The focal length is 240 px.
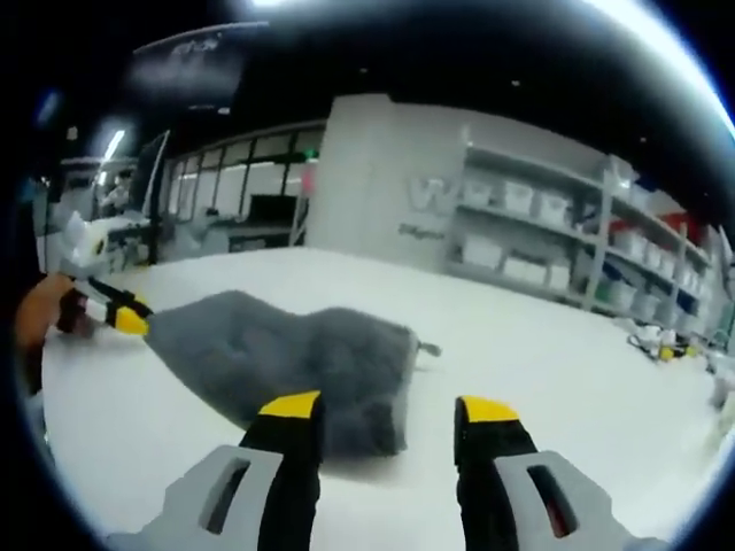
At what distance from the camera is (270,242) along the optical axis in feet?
8.144

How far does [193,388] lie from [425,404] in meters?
0.230

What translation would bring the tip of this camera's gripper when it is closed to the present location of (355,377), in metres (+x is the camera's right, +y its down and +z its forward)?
(-0.034, 0.021, 0.066)

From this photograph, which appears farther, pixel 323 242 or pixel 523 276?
pixel 323 242

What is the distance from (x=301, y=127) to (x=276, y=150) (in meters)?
0.635

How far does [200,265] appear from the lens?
0.554 metres

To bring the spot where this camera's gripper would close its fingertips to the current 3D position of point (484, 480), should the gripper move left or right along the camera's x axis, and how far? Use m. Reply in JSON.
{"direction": "right", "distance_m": 0.021}

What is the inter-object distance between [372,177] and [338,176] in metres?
0.410

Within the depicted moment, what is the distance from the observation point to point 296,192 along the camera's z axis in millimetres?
3518

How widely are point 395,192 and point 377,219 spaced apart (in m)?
0.386

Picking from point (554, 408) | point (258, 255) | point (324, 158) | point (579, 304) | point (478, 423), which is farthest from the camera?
point (324, 158)

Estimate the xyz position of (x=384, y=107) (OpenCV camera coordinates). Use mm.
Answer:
(12, -2161, 2377)

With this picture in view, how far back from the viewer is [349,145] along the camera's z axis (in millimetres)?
2550

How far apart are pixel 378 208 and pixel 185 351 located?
272.2 centimetres

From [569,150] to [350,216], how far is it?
287.8cm

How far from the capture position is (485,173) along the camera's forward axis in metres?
2.316

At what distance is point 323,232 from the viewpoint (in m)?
2.825

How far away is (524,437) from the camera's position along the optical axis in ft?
0.212

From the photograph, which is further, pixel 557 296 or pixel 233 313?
pixel 557 296

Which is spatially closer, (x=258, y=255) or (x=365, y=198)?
(x=258, y=255)

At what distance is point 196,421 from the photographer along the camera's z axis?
132 millimetres

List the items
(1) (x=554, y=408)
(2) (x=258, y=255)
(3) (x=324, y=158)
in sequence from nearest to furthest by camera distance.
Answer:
(1) (x=554, y=408)
(2) (x=258, y=255)
(3) (x=324, y=158)

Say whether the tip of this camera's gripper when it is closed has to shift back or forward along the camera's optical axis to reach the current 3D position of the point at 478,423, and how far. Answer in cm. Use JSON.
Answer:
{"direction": "back", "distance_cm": 4.9}

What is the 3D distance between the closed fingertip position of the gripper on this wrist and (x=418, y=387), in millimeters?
144

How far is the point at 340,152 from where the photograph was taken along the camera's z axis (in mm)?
2581

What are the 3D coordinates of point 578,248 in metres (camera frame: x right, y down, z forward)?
(2.262, -0.434, 2.144)

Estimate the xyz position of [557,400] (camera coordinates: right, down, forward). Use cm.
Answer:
(23.2, 15.2, 23.7)
